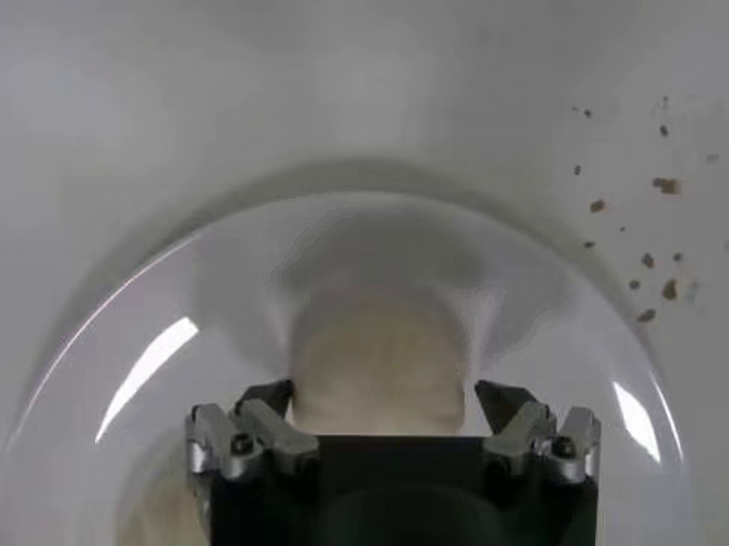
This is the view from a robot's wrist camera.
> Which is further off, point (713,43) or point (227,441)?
point (713,43)
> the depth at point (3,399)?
roughly 9.1 inches
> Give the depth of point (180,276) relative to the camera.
roughly 8.6 inches
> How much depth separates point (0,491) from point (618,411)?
roughly 1.4 inches
